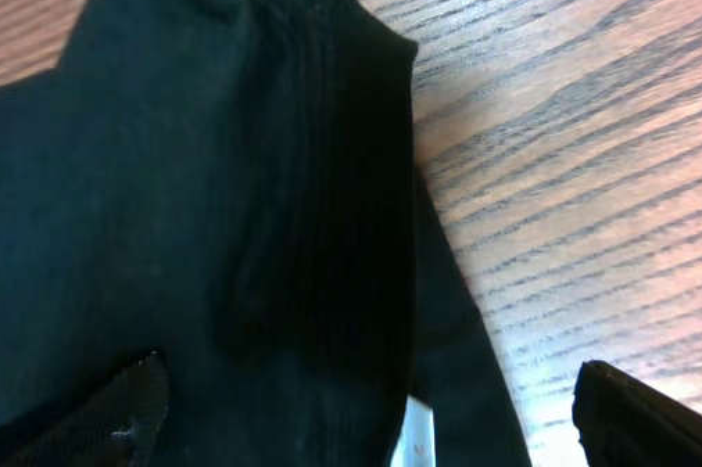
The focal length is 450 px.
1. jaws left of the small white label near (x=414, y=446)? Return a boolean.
True
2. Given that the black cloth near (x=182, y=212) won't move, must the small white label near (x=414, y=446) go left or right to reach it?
Left.
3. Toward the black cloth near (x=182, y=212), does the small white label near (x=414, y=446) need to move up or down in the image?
Up.
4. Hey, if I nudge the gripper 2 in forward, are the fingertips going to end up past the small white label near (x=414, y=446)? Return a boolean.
True
